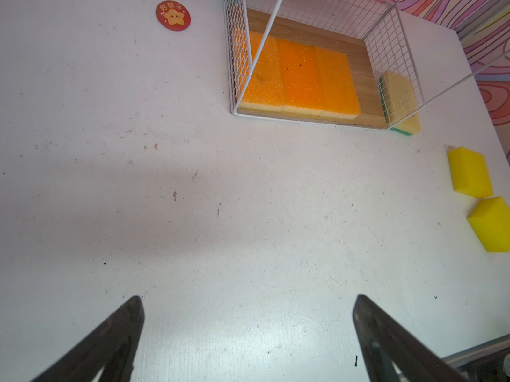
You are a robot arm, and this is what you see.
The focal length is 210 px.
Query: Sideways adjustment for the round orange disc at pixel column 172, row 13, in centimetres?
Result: Left 10.9 cm.
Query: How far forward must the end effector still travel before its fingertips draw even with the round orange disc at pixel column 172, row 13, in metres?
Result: 0.339 m.
